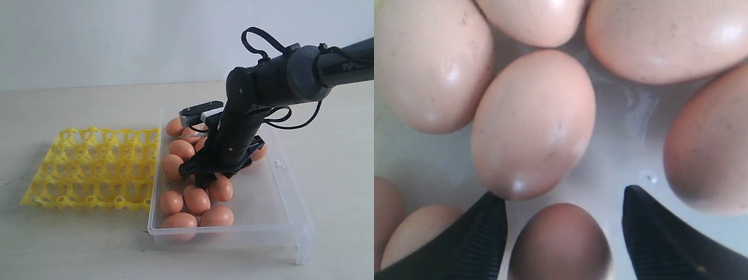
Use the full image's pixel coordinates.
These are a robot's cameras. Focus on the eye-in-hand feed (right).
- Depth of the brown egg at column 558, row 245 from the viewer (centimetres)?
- It's about 9.6 centimetres away.
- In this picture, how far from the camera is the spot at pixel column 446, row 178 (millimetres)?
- Around 148 millimetres.
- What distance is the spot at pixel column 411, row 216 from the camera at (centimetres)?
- Maybe 11.2 centimetres.
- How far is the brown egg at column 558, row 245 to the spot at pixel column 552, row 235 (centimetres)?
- It comes to 0.4 centimetres.
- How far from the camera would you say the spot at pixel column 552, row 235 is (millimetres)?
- Its depth is about 98 millimetres.
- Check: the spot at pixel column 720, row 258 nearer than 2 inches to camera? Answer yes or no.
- no
